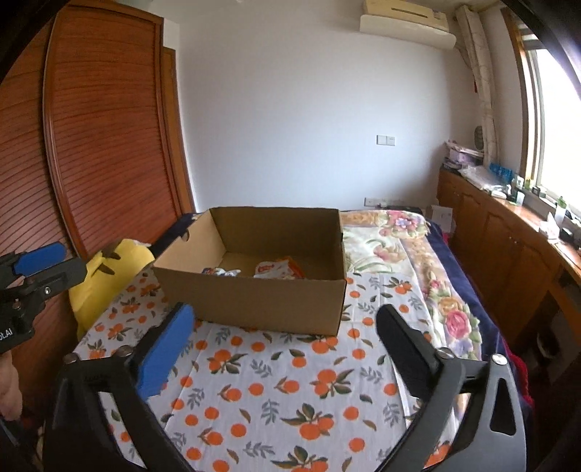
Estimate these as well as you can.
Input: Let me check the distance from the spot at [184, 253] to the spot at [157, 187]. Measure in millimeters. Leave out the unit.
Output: 851
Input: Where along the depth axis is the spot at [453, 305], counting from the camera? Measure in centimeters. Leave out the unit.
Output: 62.0
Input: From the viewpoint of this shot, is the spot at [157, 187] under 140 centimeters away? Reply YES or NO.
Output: YES
